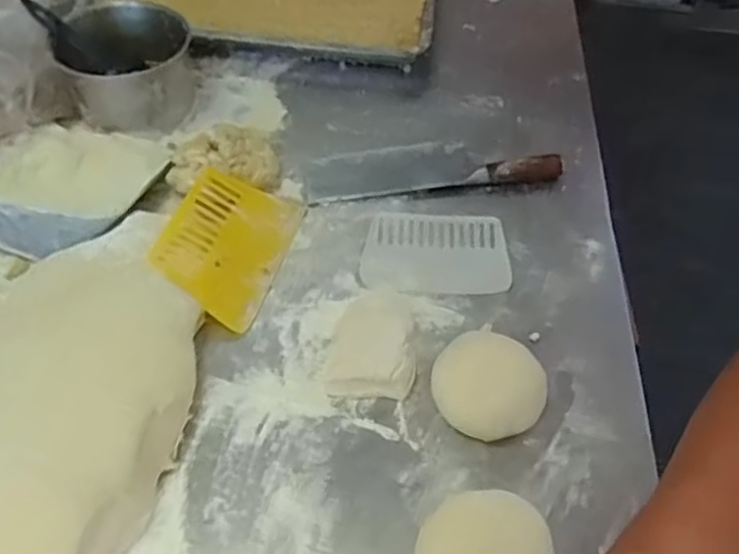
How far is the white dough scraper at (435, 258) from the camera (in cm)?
79.4
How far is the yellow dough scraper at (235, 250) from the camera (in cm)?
74.2
